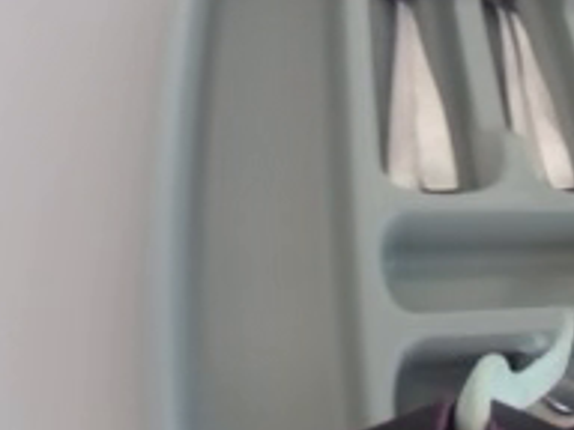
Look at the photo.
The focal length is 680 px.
What depth would a depth sensor at the camera report for the spot at pixel (91, 276)?
0.303 meters.
Where along the depth axis is the spot at pixel (387, 225), counting from the camera?
0.264 meters.
Can you tell how far the spot at pixel (240, 356) is from the camera?
0.282 meters.
Tell me the distance from the viewpoint to the spot at pixel (97, 347).
0.287 meters.
Tell me how far into the scene the spot at pixel (551, 64) sits, measured from the camera.
0.355 meters.
How far away does the spot at pixel (554, 55) sit from the point where this was shot?
0.356 meters.
